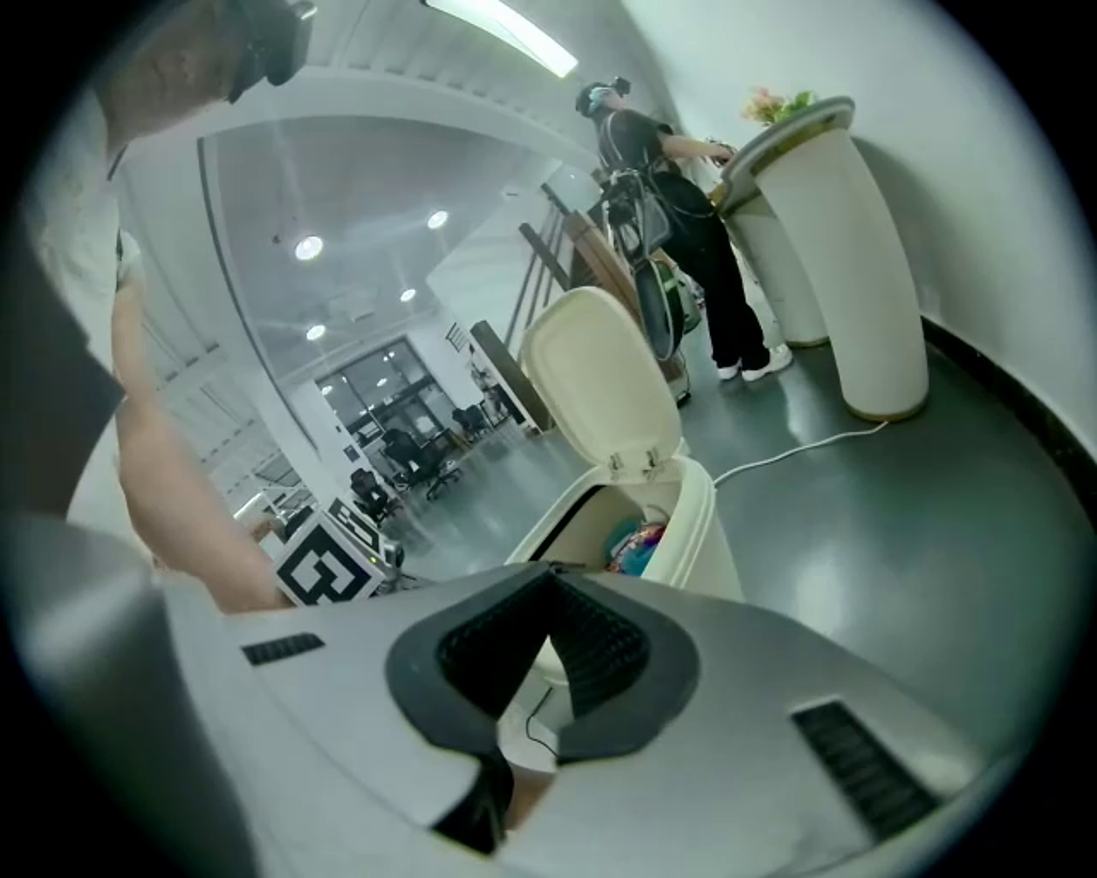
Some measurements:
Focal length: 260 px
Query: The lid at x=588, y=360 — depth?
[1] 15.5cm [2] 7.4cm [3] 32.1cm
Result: [3] 32.1cm
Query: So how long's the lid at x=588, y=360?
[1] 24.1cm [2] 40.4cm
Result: [1] 24.1cm
